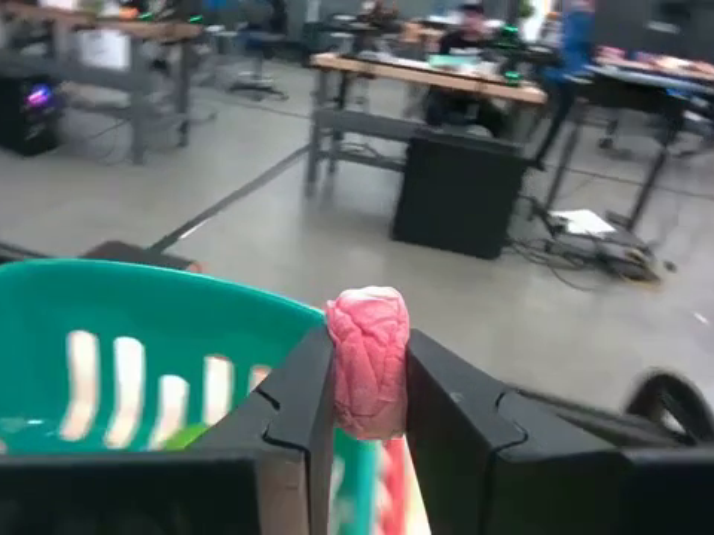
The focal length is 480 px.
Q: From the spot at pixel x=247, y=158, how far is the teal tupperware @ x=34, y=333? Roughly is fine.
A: 3.4 m.
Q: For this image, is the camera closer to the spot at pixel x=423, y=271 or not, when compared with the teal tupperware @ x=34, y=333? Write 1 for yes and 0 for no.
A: 0
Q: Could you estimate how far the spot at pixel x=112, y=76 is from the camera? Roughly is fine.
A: 2.9 m.
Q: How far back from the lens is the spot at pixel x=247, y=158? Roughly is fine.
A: 3.5 m.
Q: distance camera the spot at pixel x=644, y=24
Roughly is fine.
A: 2.4 m.
